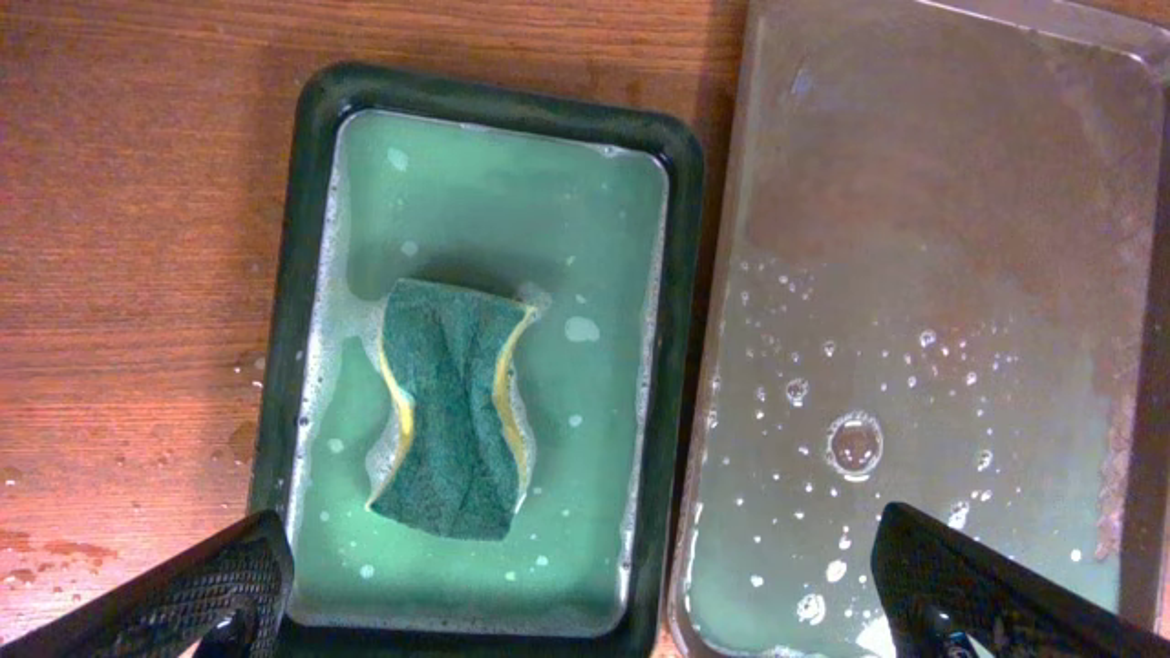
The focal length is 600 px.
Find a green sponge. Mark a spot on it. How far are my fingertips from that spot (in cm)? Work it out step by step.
Where the fingertips would meet: pixel (582, 540), depth ≈ 9.5 cm
Green sponge: pixel (452, 487), depth ≈ 27.3 cm
Ahead = object depth - fingertip depth = 27.3 - 9.5 = 17.8 cm
Right of the fingertips ≈ -6.2 cm
Down from the fingertips ≈ 3.8 cm
Total distance = √(ahead² + right² + down²) = √(17.8² + (-6.2)² + 3.8²) = 19.2 cm
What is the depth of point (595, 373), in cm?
31.2
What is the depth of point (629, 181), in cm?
31.9
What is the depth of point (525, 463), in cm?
30.0
